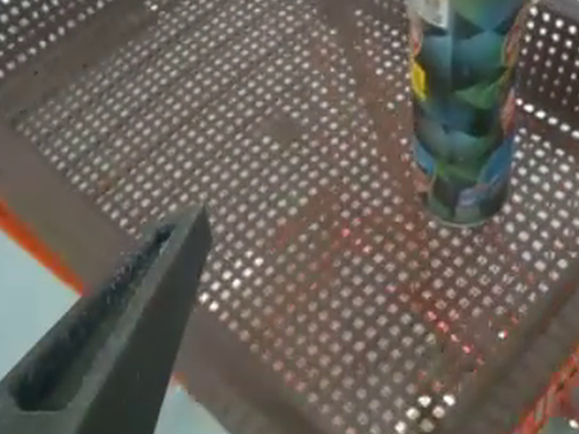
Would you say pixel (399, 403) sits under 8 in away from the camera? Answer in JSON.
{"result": false}
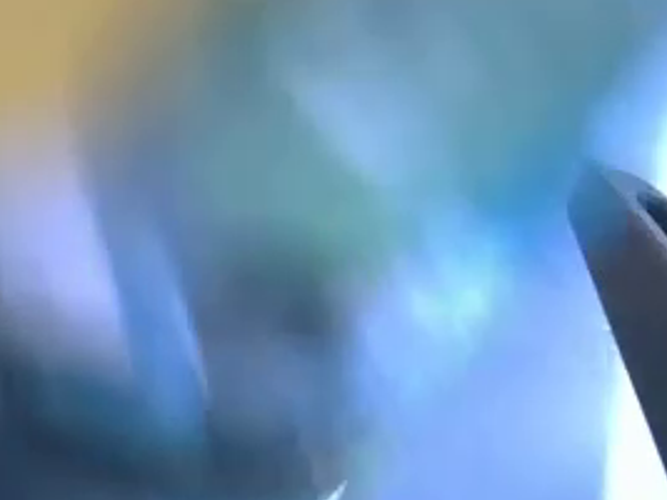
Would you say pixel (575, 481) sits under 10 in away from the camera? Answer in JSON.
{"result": true}
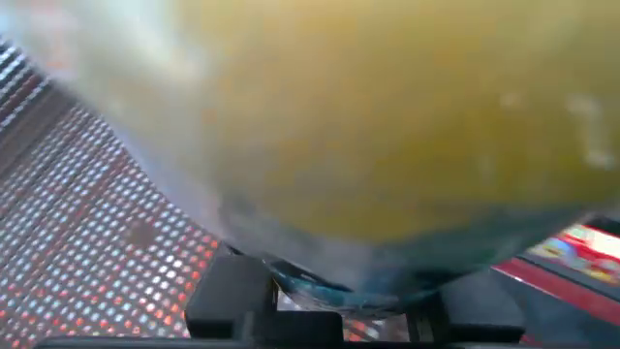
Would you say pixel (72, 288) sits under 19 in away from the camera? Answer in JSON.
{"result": true}
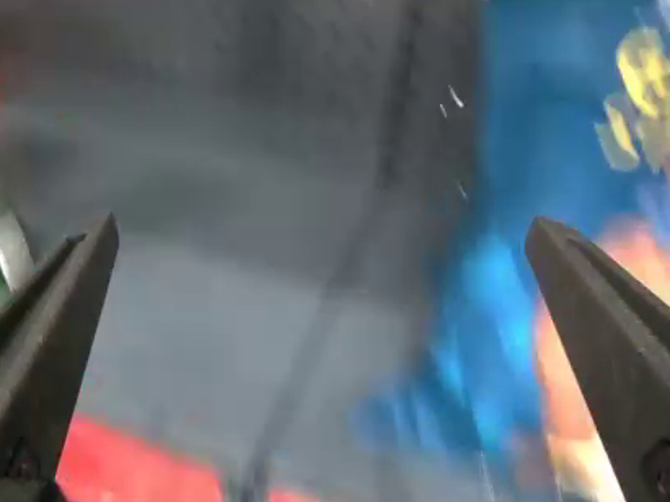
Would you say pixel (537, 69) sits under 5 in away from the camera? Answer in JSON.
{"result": false}
